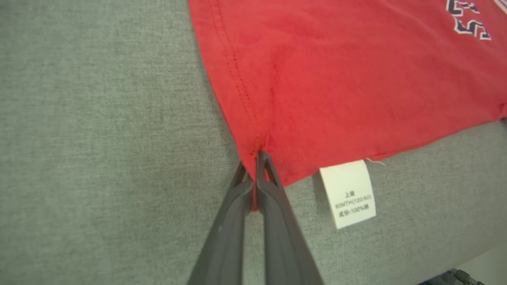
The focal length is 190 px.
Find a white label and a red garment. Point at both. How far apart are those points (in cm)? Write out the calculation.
White label: at (345, 177), depth ≈ 10.1 cm
Red garment: at (351, 79), depth ≈ 12.0 cm
Gap across the image ≈ 5.9 cm
Depth gap = 12.0 - 10.1 = 1.9 cm
Total distance = √(gap across the image² + depth gap²) = √(5.9² + 1.9²) = 6.2 cm
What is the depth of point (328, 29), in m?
0.123
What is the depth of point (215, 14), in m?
0.106
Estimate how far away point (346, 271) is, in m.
0.108
